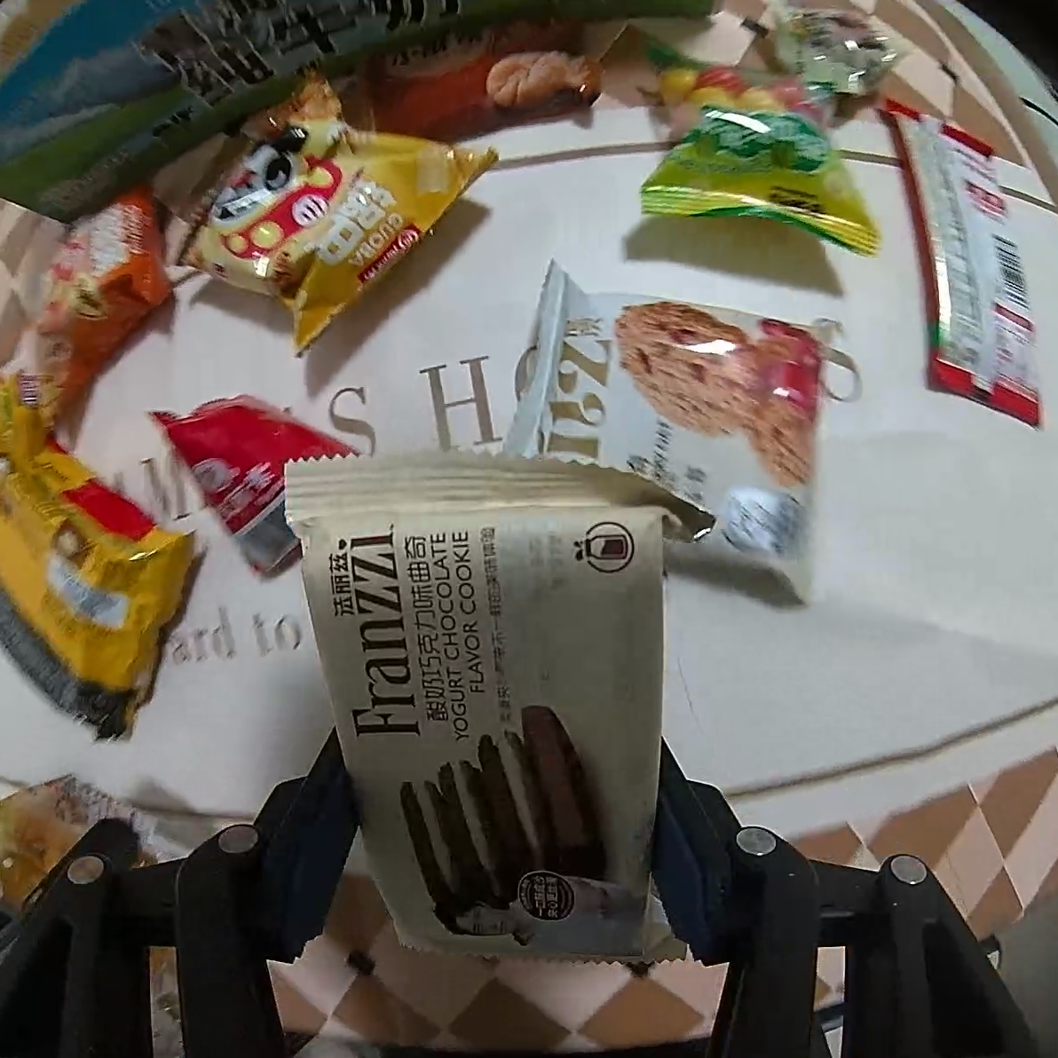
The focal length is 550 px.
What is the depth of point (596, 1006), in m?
0.15
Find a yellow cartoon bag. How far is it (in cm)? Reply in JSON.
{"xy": [331, 230], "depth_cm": 13.1}
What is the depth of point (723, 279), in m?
0.12
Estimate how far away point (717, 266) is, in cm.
11.7
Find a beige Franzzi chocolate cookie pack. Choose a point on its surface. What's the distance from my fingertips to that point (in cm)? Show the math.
Where the fingertips would meet: pixel (500, 741), depth ≈ 12.9 cm
Beige Franzzi chocolate cookie pack: pixel (491, 665), depth ≈ 8.1 cm
Ahead = object depth - fingertip depth = 8.1 - 12.9 = -4.8 cm
Right of the fingertips ≈ -0.2 cm
Down from the fingertips ≈ -2.5 cm
Straight-line distance = √(ahead² + right² + down²) = √((-4.8)² + (-0.2)² + (-2.5)²) = 5.4 cm
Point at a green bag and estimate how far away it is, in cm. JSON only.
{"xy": [766, 177], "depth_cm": 10.8}
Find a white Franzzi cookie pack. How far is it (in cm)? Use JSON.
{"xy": [686, 416], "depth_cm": 12.4}
